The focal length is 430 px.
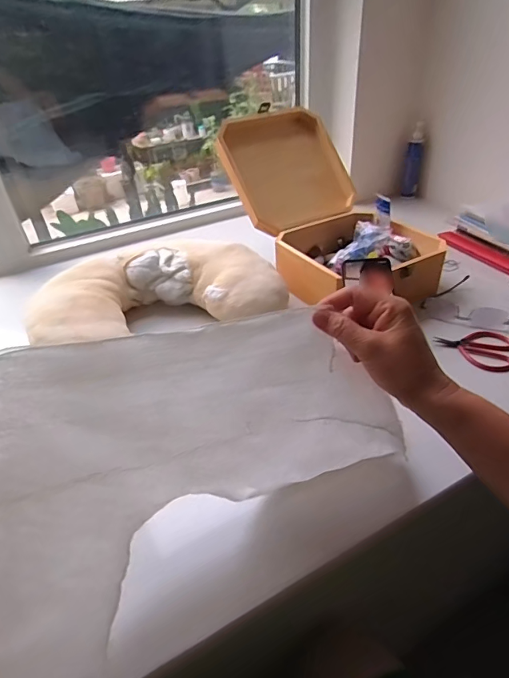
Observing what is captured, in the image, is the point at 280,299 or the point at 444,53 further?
the point at 444,53

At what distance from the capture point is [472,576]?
20.29 inches

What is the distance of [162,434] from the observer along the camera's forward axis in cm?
38.8

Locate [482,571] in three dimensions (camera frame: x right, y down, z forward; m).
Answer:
(0.289, 0.296, 0.510)

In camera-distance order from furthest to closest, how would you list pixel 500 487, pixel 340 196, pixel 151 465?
pixel 340 196
pixel 151 465
pixel 500 487

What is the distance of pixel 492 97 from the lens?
1.030 meters

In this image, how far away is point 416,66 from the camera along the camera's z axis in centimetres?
117.8

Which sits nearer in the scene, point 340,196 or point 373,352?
point 373,352

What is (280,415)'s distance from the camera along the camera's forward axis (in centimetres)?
41.3

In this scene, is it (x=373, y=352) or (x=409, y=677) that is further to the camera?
(x=409, y=677)

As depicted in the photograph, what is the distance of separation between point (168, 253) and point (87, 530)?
21.24 inches

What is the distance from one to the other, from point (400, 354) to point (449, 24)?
107.5cm

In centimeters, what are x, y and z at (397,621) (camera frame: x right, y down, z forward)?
(19.3, 38.2, 53.7)

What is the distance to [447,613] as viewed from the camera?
519 mm

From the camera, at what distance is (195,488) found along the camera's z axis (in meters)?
0.406

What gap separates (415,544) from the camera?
556 mm

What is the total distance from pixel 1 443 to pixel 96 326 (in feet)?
1.059

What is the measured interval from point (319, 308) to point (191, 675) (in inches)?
19.02

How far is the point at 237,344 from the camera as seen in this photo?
0.384m

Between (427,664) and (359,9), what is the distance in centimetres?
121.1

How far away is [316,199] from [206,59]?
45.99 inches

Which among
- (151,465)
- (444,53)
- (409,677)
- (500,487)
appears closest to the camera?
(500,487)

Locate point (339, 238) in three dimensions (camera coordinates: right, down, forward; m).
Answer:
(0.170, -0.197, 0.897)
